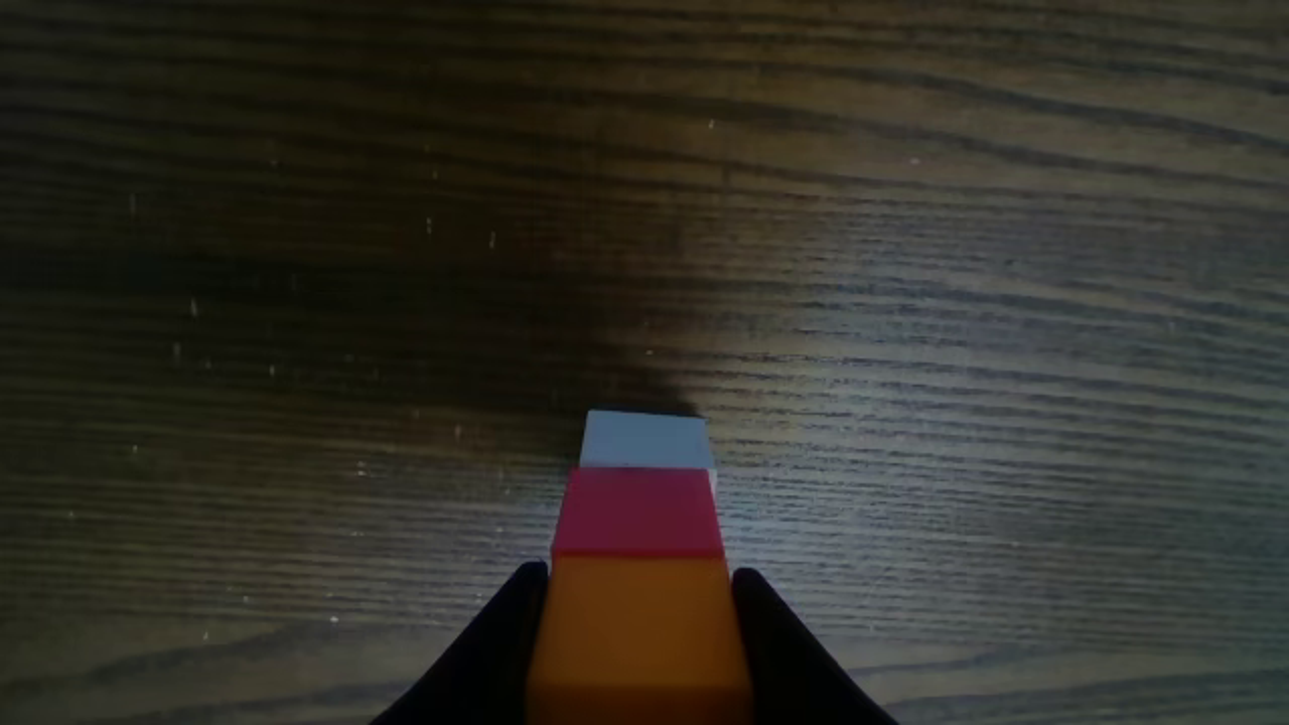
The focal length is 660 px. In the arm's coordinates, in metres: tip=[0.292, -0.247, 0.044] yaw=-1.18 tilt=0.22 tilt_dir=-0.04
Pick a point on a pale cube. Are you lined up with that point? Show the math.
Pale cube: pixel (645, 442)
Going straight down, the gripper lands at: (625, 458)
Offset right in the image ≈ 0.004 m
Offset up in the image ≈ 0.009 m
Image right, in the arm's axes = (cos(yaw), sin(yaw)) = (cos(-1.18), sin(-1.18)) = (0.381, -0.925)
Image up, in the arm's axes = (-sin(yaw), cos(yaw)) = (0.925, 0.381)
Move = offset right * image right + offset up * image up = 0.004 * (0.381, -0.925) + 0.009 * (0.925, 0.381) = (0.010, 0.000) m
New position = tip + move = (0.292, -0.247) + (0.010, 0.000) = (0.302, -0.247) m
Distance to move = sqrt(0.010^2 + 0.000^2) = 0.010 m
Lined up (within 0.02 m)? 0.010 < 0.02, so yes
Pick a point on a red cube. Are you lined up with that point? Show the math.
Red cube: pixel (639, 512)
Going straight down, the gripper lands at: (625, 458)
Offset right in the image ≈ 0.001 m
Offset up in the image ≈ 0.008 m (measured in the arm's xy plane; from this camera angle, the point appears below the landing spot)
Image right, in the arm's axes = (cos(yaw), sin(yaw)) = (cos(-1.18), sin(-1.18)) = (0.381, -0.925)
Image up, in the arm's axes = (-sin(yaw), cos(yaw)) = (0.925, 0.381)
Move = offset right * image right + offset up * image up = 0.001 * (0.381, -0.925) + 0.008 * (0.925, 0.381) = (0.008, 0.002) m
New position = tip + move = (0.292, -0.247) + (0.008, 0.002) = (0.300, -0.245) m
Distance to move = sqrt(0.008^2 + 0.002^2) = 0.008 m
Lined up (within 0.02 m)? 0.008 < 0.02, so yes
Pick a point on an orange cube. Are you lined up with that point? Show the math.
Orange cube: pixel (635, 635)
Going straight down, the gripper lands at: (625, 458)
Offset right in the image ≈ 0.000 m
Offset up in the image ≈ 0.008 m (measured in the arm's xy plane; from this camera angle, the point appears below the landing spot)
Image right, in the arm's axes = (cos(yaw), sin(yaw)) = (cos(-1.18), sin(-1.18)) = (0.381, -0.925)
Image up, in the arm's axes = (-sin(yaw), cos(yaw)) = (0.925, 0.381)
Move = offset right * image right + offset up * image up = 0.000 * (0.381, -0.925) + 0.008 * (0.925, 0.381) = (0.007, 0.003) m
New position = tip + move = (0.292, -0.247) + (0.007, 0.003) = (0.299, -0.244) m
Distance to move = sqrt(0.007^2 + 0.003^2) = 0.008 m
Lined up (within 0.02 m)? 0.008 < 0.02, so yes
